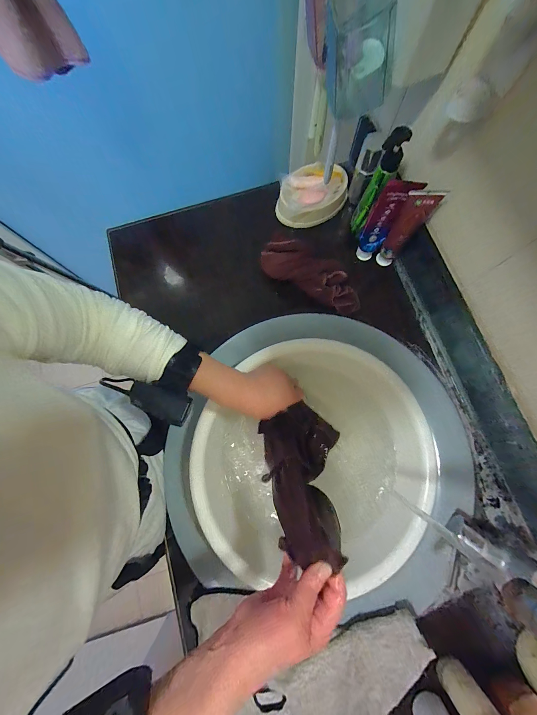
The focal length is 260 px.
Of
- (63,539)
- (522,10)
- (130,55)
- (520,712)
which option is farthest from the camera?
(130,55)

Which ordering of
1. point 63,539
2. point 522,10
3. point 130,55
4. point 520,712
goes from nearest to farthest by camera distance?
point 63,539
point 522,10
point 520,712
point 130,55

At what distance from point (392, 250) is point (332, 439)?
1.152 feet

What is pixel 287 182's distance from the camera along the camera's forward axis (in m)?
0.50

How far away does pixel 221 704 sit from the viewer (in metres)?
0.20

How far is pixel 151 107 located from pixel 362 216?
2.019 ft

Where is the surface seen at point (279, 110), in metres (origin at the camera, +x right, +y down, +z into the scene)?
(0.026, -0.561, 0.586)

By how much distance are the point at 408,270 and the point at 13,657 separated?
63.2cm

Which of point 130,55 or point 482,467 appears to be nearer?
point 482,467

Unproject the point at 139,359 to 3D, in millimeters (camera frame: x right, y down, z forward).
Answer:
(-145, 2, 290)

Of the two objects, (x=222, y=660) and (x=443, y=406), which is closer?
(x=222, y=660)

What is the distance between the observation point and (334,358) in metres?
0.44

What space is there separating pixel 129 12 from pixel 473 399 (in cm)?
79.1

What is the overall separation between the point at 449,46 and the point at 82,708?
724 mm

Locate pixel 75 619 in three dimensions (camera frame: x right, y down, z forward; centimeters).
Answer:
(-14.9, 20.3, 20.0)

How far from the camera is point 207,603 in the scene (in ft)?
1.24

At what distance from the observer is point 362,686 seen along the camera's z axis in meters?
0.34

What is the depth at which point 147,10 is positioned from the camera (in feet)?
1.17

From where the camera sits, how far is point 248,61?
42.4 cm

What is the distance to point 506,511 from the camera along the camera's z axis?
40.7 centimetres

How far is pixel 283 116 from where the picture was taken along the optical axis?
0.60 metres

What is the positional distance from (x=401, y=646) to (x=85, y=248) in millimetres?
1325

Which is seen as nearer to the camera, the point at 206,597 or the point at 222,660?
the point at 222,660
